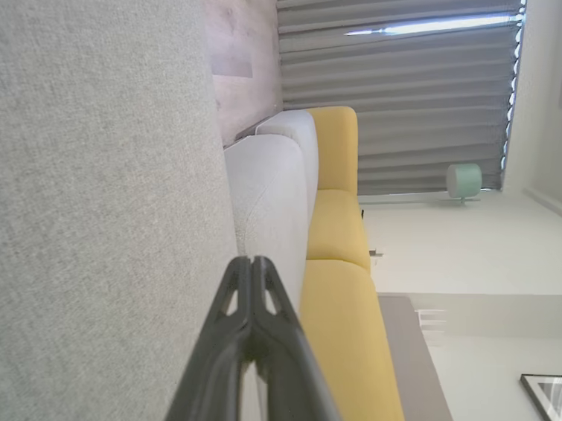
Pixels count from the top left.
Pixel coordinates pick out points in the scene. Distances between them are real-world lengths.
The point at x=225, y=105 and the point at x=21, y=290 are 1.7 m apart.
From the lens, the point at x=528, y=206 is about 3.2 m away.
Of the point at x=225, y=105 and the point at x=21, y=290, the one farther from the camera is the point at x=225, y=105.
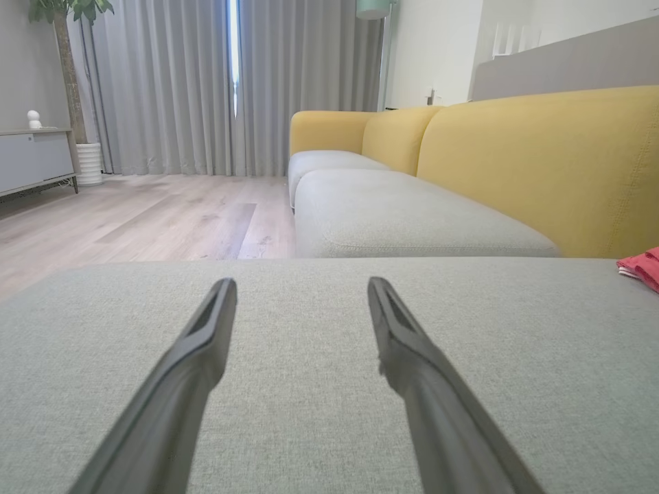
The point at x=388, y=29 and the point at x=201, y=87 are 1.9 m apart.
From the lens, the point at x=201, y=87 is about 3.4 m away.
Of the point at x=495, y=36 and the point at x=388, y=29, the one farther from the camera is the point at x=388, y=29.
